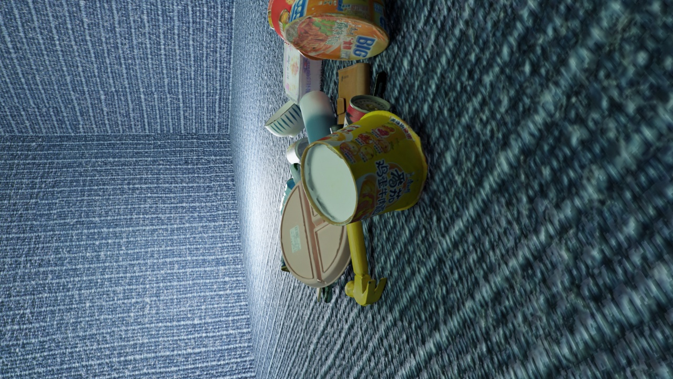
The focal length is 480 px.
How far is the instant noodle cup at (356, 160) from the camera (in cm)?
61.4
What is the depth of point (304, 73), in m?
1.070
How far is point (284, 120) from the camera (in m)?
1.143
